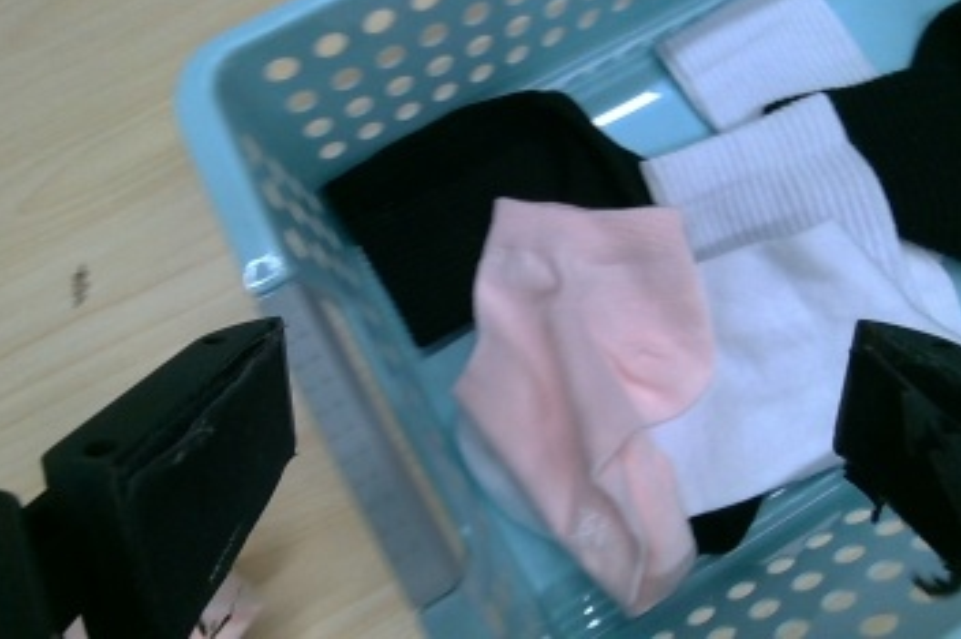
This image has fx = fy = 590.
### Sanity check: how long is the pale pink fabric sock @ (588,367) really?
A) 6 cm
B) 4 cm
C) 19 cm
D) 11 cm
D

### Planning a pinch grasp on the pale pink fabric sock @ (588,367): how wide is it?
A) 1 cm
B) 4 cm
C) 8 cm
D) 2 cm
C

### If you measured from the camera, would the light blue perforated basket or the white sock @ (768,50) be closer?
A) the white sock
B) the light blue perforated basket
B

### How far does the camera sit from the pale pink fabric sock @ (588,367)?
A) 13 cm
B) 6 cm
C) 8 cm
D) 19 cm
D

